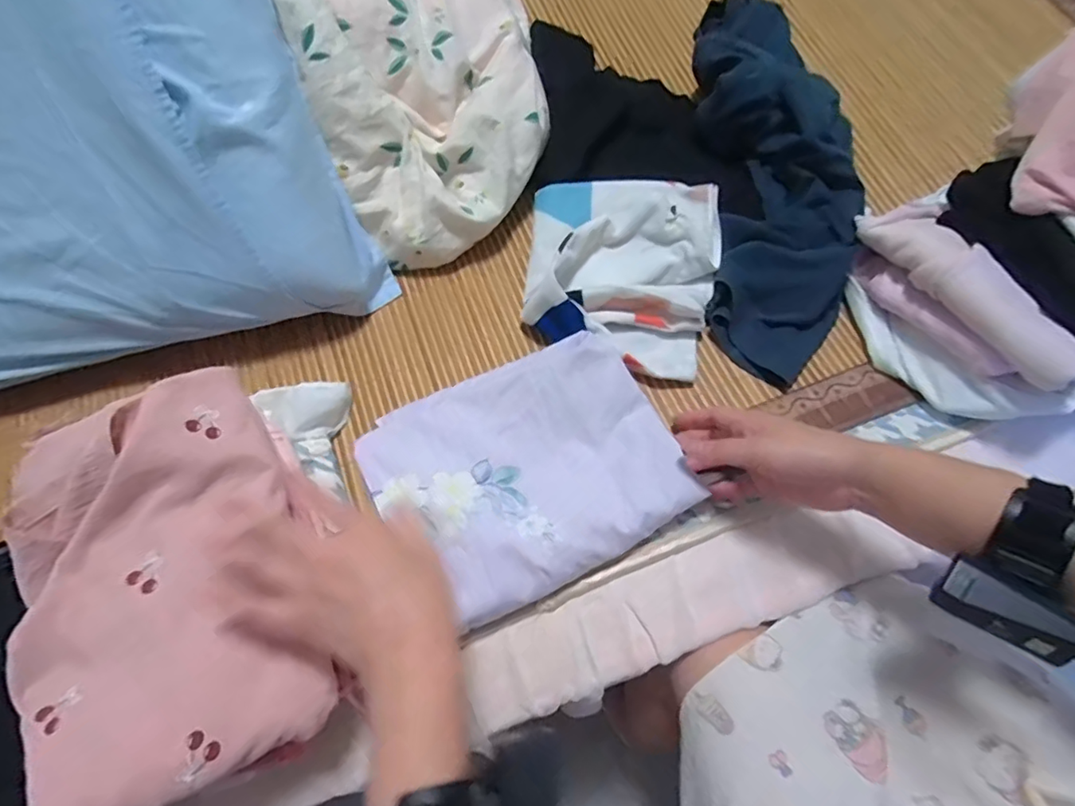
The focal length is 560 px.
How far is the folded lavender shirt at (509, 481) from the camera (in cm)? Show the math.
Endpoints: (380, 511), (630, 373)
Actual size ~ 25.2 cm
Apparent size = sqrt((630 - 380)**2 + (511 - 373)**2) = 286 px
Distance from the camera = focal length * actual size / apparent size = 560 * 25.2 / 286 = 49.3 cm
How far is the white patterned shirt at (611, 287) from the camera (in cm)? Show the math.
Endpoints: (649, 179), (649, 377)
Actual size ~ 20.1 cm
Apparent size = 377 - 179 = 198 px
Distance from the camera = focal length * actual size / apparent size = 560 * 20.1 / 198 = 56.8 cm
